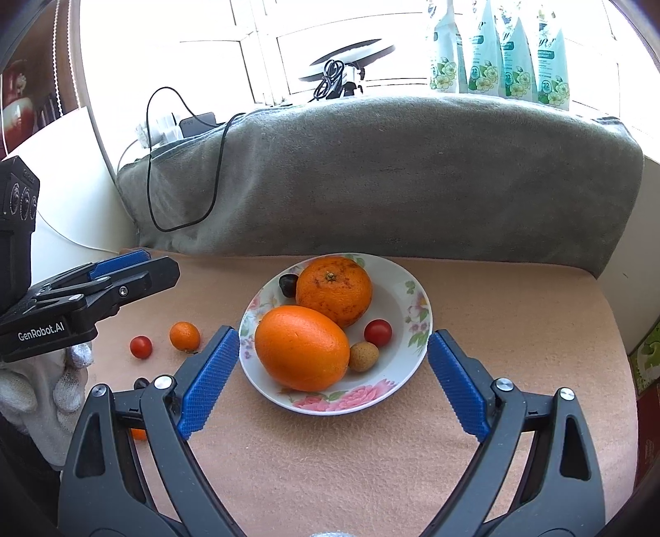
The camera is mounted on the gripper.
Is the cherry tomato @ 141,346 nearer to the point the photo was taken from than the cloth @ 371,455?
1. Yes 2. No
2

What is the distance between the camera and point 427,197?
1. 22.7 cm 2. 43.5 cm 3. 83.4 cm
1

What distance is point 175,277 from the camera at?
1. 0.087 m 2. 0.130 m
2

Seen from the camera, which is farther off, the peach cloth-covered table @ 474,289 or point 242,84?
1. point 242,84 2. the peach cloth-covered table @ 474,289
1

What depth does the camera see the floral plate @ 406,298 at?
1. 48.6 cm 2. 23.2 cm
2

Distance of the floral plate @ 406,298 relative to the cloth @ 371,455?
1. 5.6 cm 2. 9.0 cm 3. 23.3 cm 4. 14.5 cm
4

